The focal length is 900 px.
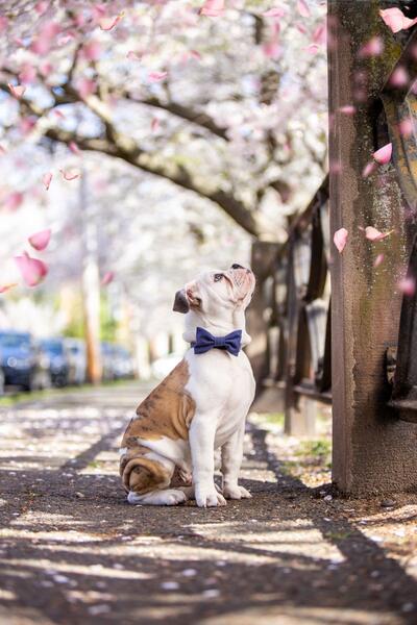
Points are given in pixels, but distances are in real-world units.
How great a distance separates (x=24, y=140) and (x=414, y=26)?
9.31 m

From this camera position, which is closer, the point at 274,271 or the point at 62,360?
the point at 274,271

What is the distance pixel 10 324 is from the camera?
219 feet

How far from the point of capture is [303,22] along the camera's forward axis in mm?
8766

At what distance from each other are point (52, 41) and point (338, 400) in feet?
17.9

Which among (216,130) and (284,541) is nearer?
(284,541)

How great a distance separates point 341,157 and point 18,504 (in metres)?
2.32

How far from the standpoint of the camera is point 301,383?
739 cm

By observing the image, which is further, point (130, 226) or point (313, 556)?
point (130, 226)

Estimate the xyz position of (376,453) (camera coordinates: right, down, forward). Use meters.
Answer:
(0.81, 0.68, 4.32)

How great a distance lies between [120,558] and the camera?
9.91 ft

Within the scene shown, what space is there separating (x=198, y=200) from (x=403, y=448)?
62.7 ft

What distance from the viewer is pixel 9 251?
39969 mm

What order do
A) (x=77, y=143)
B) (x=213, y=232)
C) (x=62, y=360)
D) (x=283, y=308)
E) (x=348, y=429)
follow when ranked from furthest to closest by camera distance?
(x=62, y=360) > (x=213, y=232) > (x=77, y=143) > (x=283, y=308) > (x=348, y=429)

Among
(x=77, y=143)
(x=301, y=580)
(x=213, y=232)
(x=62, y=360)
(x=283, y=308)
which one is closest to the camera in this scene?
(x=301, y=580)

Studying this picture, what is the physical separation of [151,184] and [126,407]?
10395mm

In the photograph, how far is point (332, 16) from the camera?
4445 mm

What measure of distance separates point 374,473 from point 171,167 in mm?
9060

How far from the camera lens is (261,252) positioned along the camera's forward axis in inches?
444

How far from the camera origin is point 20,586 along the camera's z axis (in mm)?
2582

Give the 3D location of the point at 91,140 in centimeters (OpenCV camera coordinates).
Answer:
(-163, -240, 1249)

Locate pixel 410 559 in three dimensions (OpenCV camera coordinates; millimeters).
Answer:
(649, 796, 2885)

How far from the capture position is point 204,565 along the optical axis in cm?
293
